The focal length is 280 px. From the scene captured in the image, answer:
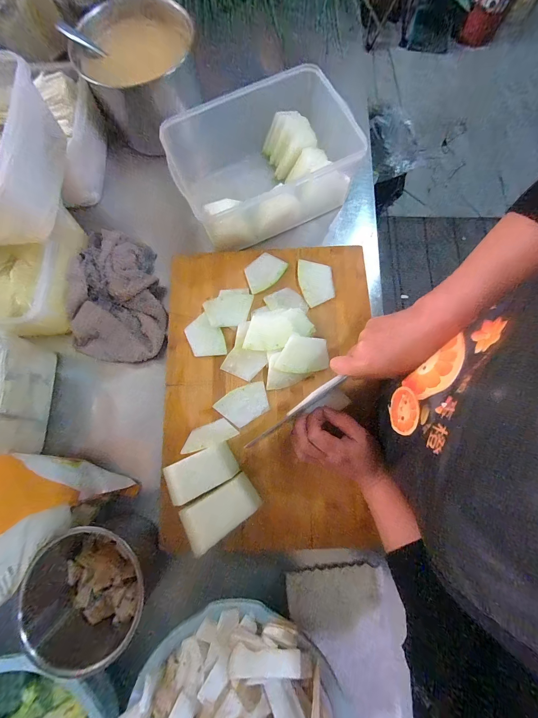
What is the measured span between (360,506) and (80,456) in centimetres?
39.4

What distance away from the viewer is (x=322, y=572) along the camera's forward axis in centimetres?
36.7

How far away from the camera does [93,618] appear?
34.0 centimetres

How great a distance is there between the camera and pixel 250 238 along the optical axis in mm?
459

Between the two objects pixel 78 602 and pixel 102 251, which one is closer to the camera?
pixel 78 602

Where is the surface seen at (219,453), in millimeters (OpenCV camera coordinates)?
(-62, 117, 347)

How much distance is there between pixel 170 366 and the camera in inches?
16.32

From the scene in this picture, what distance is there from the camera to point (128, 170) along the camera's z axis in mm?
519

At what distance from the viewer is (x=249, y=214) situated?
420 millimetres

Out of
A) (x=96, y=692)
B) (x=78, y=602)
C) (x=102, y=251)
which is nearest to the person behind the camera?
(x=96, y=692)

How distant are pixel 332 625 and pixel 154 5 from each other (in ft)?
3.15

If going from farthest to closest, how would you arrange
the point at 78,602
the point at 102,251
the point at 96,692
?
the point at 102,251, the point at 78,602, the point at 96,692

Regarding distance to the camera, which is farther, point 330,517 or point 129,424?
point 129,424

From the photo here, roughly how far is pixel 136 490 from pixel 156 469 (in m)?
0.04

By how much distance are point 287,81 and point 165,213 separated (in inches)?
11.78

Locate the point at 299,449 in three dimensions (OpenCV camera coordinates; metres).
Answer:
(0.036, 0.105, 0.320)

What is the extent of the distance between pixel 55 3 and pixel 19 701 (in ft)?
3.29

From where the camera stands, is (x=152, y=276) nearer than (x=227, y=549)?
No

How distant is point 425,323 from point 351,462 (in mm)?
169

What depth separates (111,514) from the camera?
37.2 cm

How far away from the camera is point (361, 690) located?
1.109 feet

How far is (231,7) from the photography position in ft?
2.04

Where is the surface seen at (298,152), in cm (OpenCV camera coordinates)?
(5.0, -34.6, 46.6)
